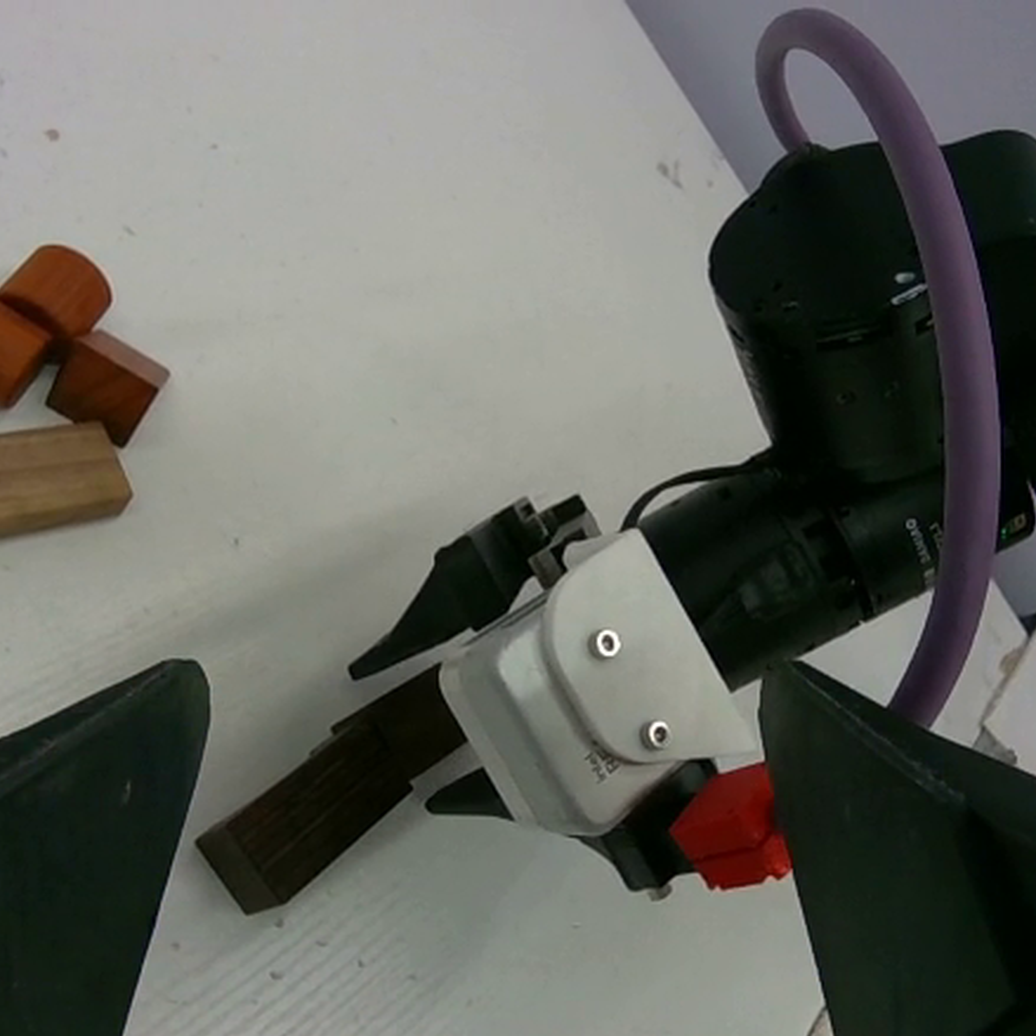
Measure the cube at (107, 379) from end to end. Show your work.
Physical size ≈ 3.1 cm
Edges: (82, 422), (129, 345)
Apparent size = √((129 − 82)² + (422 − 345)²) = 90 px
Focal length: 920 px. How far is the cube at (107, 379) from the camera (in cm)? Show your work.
Distance from the camera = focal length × physical size ÷ apparent size = 920 × 3.1 ÷ 90 = 31.7 cm
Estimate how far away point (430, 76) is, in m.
0.554
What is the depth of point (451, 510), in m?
0.422
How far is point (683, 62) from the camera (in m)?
0.778
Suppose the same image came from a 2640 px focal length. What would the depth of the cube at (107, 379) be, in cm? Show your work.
Distance from the camera = focal length × physical size ÷ apparent size = 2640 × 3.1 ÷ 90 = 90.9 cm
